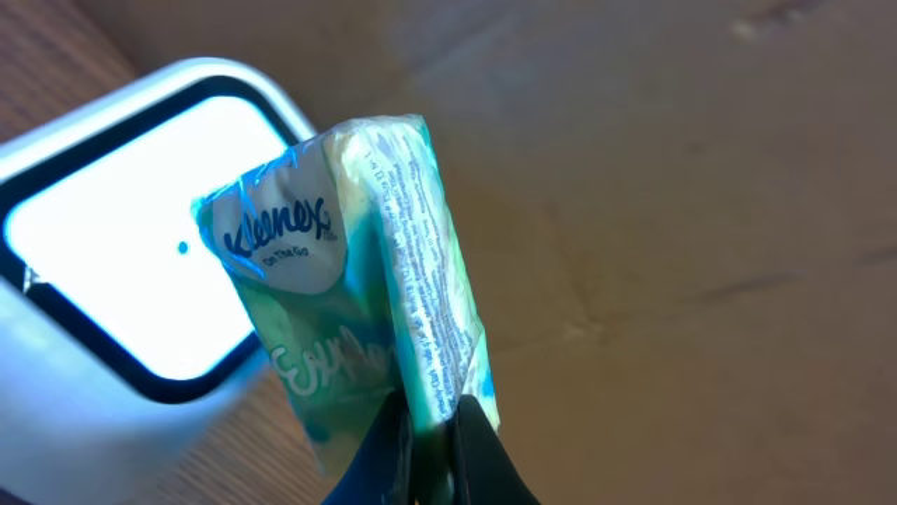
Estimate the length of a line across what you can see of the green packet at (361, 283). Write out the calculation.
Actual span ≈ 6.0 cm
Opposite edges: (297, 146), (442, 454)
Span in the image = √((442 − 297)² + (454 − 146)²) = 340 px
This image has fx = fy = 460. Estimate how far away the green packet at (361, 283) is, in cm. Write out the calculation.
Distance = focal length × actual span / span in the image = 460 × 6.0 / 340 = 8.1 cm
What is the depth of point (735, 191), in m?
0.176
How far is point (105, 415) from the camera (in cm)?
11.2
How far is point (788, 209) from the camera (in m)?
0.173
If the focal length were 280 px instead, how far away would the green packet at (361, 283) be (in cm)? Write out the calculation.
Distance = focal length × actual span / span in the image = 280 × 6.0 / 340 = 4.9 cm
